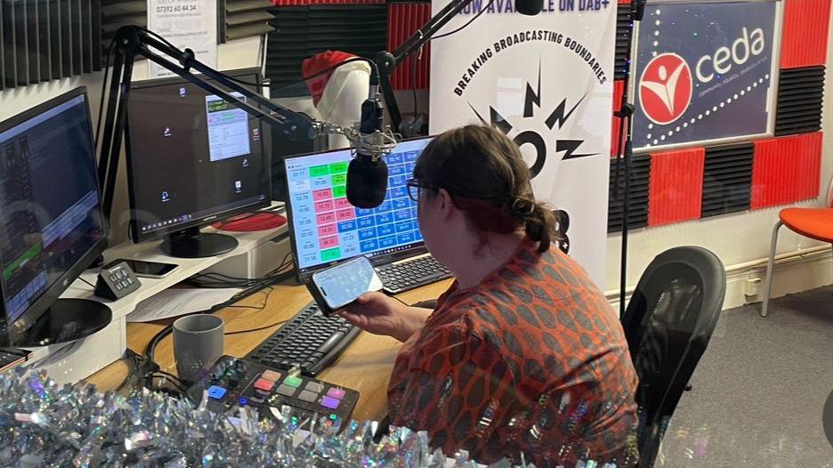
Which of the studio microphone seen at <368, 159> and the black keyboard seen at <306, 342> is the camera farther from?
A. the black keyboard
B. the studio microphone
A. the black keyboard
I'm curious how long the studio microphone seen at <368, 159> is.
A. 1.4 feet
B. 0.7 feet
B. 0.7 feet
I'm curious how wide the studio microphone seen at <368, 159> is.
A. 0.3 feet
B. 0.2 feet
B. 0.2 feet
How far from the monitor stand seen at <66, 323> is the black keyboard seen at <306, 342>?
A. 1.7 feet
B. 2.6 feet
A. 1.7 feet
